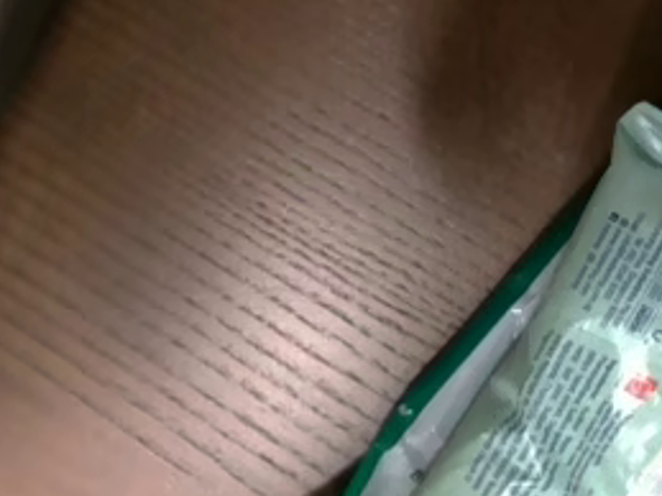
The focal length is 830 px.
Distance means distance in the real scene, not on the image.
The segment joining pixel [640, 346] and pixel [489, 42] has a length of 7.4 centimetres.
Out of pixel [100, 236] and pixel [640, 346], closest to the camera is pixel [640, 346].
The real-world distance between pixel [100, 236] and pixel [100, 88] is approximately 3.6 centimetres.
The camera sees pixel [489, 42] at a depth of 18.2 centimetres.
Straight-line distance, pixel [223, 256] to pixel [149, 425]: 5.2 centimetres.
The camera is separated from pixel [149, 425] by 22.4 centimetres.
